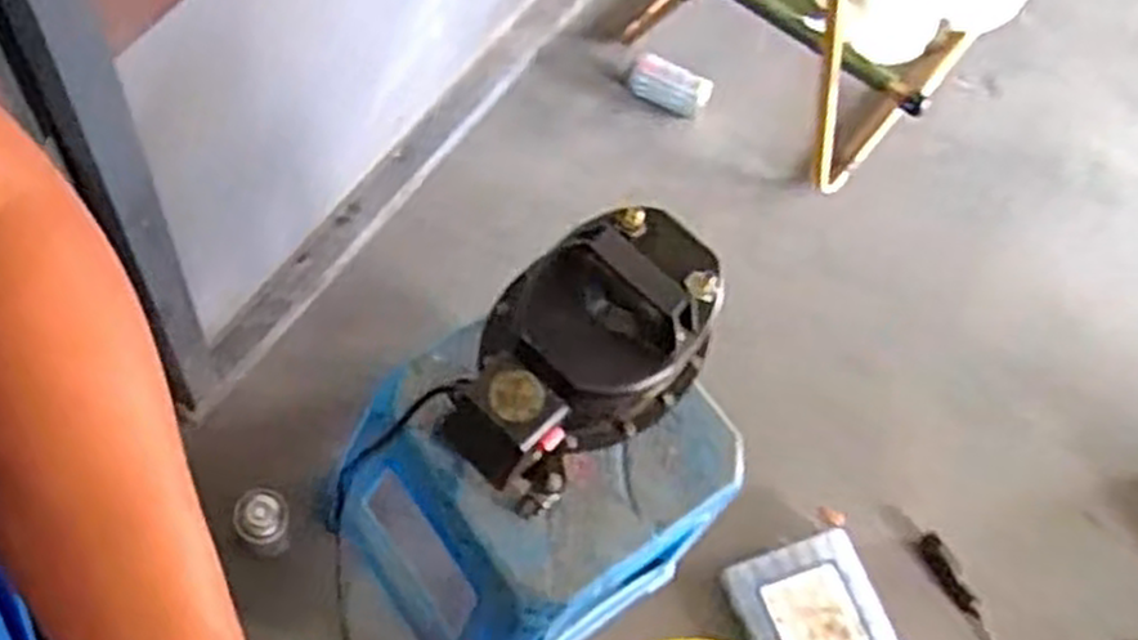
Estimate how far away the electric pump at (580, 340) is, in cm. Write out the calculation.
Endpoints: (697, 236), (469, 464)
True span: about 25.4 cm
Apparent span = sqrt((697 - 469)^2 + (464 - 236)^2) = 322 px
Focal length: about 1000 px
Distance = focal length * true span / apparent span = 1000 * 25.4 / 322 = 78.9 cm
